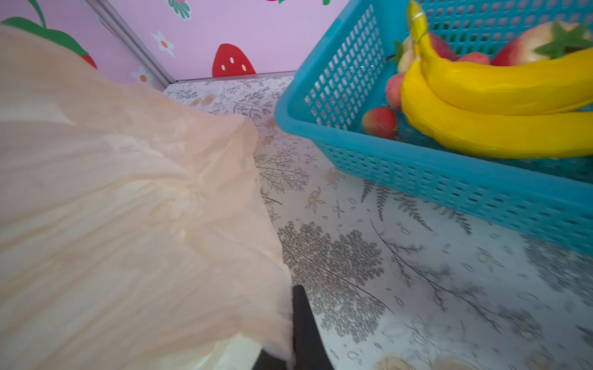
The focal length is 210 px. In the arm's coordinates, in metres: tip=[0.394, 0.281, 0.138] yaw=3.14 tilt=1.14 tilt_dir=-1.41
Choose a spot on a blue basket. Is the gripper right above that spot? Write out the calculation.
Blue basket: at (532, 195)
Spot straight below the gripper: (338, 321)
Gap right in the picture ≈ 0.118 m
Gap up in the picture ≈ 0.036 m
Picture right, in the arm's axes = (cos(yaw), sin(yaw)) = (cos(3.14), sin(3.14)) = (-1.000, 0.002)
Picture up, in the arm's axes = (-sin(yaw), cos(yaw)) = (-0.002, -1.000)
Move = gap right × picture right + gap up × picture up = 0.118 × (-1.000, 0.002) + 0.036 × (-0.002, -1.000) = (-0.118, -0.036) m
Target = tip + move = (0.394, 0.281) + (-0.118, -0.036) = (0.276, 0.245) m
Length of the move = √((-0.118)² + (-0.036)²) = 0.123 m
Lined up (within 0.02 m)? 0.123 ≥ 0.02, so no
